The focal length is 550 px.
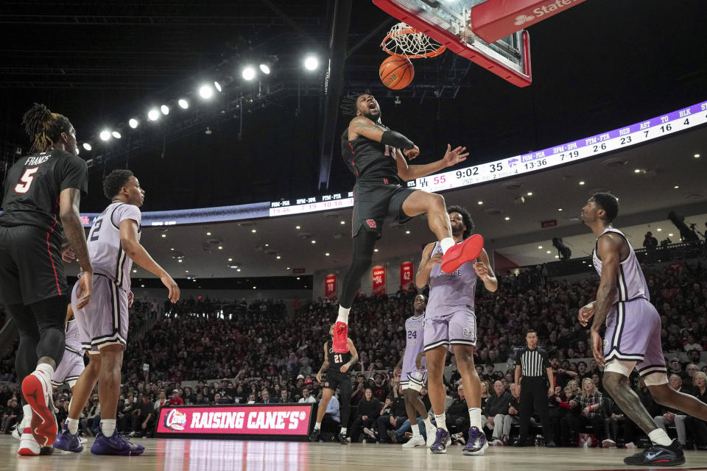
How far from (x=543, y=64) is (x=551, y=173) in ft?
13.3

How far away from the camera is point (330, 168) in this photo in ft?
62.4

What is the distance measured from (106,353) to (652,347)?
3613 millimetres

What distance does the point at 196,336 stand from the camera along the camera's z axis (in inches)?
957

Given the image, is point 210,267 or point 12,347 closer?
point 12,347

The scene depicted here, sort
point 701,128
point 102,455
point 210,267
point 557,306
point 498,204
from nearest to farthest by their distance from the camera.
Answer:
point 102,455
point 701,128
point 557,306
point 498,204
point 210,267

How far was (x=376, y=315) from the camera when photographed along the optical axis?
2091 centimetres

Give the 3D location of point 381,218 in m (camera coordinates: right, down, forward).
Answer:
(0.20, -0.12, 3.86)

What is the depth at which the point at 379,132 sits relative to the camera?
149 inches

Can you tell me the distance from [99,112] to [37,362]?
1696 cm

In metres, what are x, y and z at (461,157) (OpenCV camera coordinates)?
(0.84, -0.61, 4.32)

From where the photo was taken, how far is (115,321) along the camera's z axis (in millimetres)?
3820

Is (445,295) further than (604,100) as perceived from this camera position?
No

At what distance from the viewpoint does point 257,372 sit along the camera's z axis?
18906 mm

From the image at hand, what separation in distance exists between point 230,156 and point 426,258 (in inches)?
744

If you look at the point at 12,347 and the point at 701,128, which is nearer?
the point at 701,128

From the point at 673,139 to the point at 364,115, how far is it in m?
13.0

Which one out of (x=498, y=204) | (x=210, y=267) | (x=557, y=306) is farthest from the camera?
(x=210, y=267)

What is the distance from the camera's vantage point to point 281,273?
3031 centimetres

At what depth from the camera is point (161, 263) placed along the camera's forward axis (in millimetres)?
27406

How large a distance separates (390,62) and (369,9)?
850cm

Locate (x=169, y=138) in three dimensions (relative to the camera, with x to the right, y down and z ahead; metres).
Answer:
(-5.59, -2.93, 16.78)

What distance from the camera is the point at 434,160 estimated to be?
1952 centimetres
